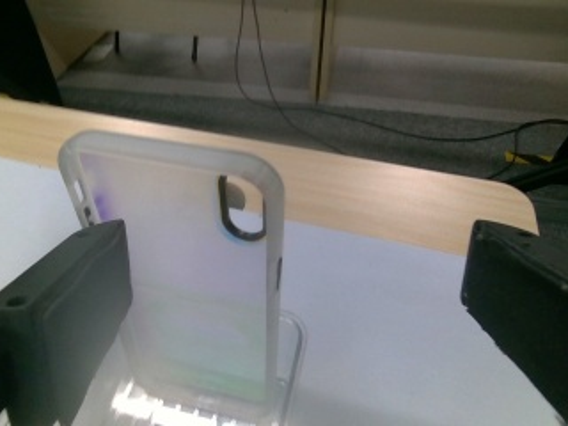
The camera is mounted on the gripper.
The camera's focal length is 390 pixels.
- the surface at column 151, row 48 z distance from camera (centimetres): 184
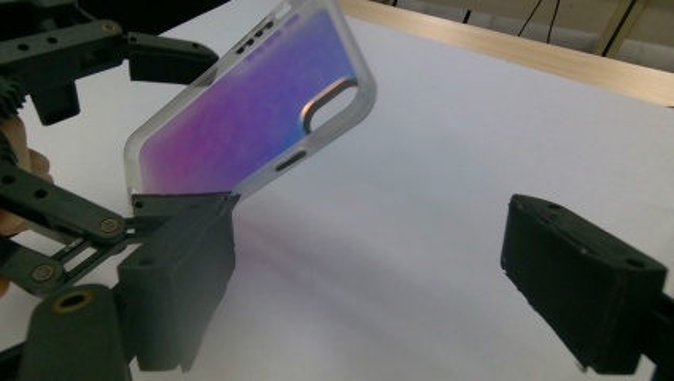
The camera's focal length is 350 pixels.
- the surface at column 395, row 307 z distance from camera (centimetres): 20
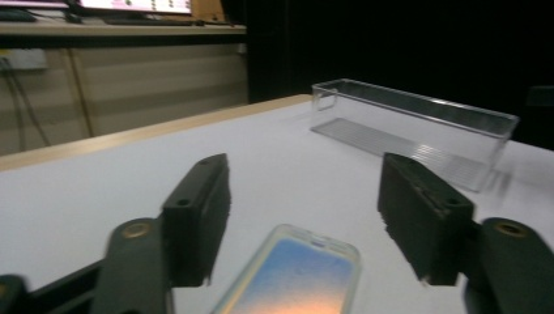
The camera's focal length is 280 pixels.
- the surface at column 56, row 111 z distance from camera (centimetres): 121
